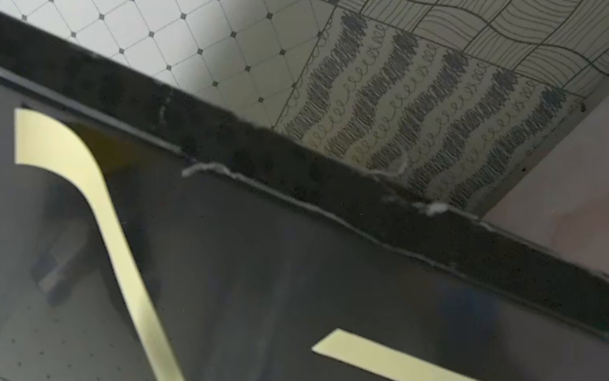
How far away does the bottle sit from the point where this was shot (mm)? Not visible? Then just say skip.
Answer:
skip
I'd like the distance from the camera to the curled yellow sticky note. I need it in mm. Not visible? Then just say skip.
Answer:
About 130 mm
